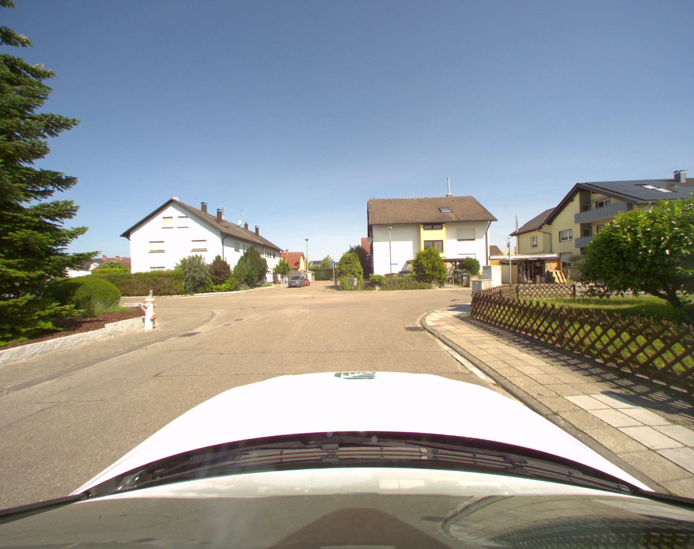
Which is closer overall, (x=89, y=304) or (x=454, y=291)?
(x=89, y=304)

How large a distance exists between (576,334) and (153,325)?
35.6ft

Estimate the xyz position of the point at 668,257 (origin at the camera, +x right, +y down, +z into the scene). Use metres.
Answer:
(6.11, -0.29, 5.01)

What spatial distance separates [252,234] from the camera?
44618 millimetres

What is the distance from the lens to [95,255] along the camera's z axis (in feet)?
22.1

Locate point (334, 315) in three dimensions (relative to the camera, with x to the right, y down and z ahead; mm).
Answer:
(-630, 1524, 9382)

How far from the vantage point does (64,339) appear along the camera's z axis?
5.82 metres

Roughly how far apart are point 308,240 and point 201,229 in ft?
123

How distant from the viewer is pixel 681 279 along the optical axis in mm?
5745

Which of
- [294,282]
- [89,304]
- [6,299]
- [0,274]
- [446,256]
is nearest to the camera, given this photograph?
[0,274]

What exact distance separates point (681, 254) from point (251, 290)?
30.2m

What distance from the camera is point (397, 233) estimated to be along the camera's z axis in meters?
28.9

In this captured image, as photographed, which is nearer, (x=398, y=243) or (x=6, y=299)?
(x=6, y=299)

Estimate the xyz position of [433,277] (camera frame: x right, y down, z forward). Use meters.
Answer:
(6.83, 0.38, 21.66)

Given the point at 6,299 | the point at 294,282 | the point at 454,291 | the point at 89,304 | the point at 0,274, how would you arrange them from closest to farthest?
the point at 0,274 < the point at 6,299 < the point at 89,304 < the point at 454,291 < the point at 294,282

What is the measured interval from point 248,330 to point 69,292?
27.6 feet

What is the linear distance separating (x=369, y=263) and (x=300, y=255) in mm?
44287

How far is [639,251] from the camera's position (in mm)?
5327

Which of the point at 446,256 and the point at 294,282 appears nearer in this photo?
the point at 446,256

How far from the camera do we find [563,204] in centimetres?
3169

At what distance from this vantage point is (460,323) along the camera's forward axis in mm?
7179

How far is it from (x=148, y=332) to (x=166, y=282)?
57.8 feet

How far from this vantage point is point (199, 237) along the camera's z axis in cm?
2872
